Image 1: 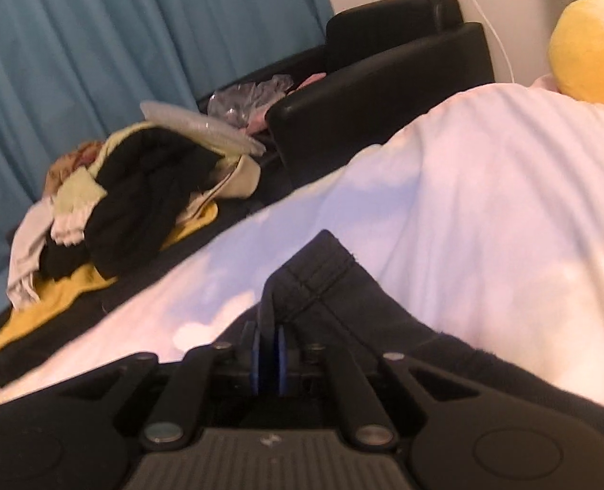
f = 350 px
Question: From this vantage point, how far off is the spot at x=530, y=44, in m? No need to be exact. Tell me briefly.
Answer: 0.69 m.

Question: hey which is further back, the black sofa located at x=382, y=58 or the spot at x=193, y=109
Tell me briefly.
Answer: That's the spot at x=193, y=109.

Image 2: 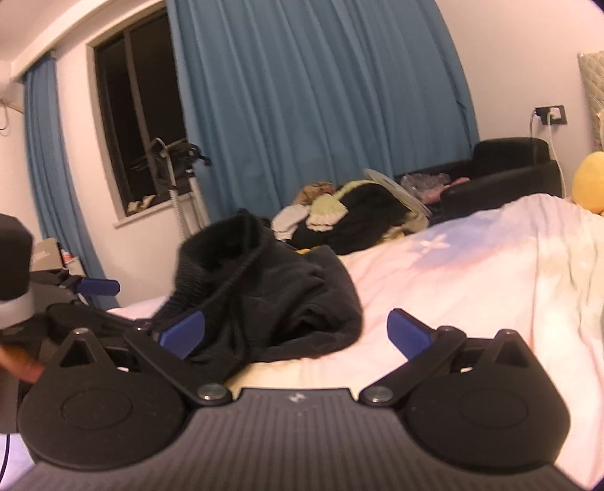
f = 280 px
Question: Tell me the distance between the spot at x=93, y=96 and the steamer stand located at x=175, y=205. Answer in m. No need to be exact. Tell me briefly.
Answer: I get 1.19 m.

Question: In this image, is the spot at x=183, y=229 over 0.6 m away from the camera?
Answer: Yep

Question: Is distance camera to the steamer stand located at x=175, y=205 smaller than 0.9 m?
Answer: Nope

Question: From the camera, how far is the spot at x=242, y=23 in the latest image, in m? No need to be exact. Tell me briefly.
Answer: The camera is 1.20 m from the spot at x=242, y=23 in the latest image.

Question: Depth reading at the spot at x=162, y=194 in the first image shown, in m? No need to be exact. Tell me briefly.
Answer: 0.68 m.

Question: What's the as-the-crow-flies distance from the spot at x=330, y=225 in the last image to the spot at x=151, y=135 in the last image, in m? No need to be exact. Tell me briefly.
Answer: It's about 1.30 m.

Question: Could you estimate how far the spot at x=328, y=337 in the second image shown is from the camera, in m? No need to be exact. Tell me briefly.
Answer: 0.33 m from the camera.

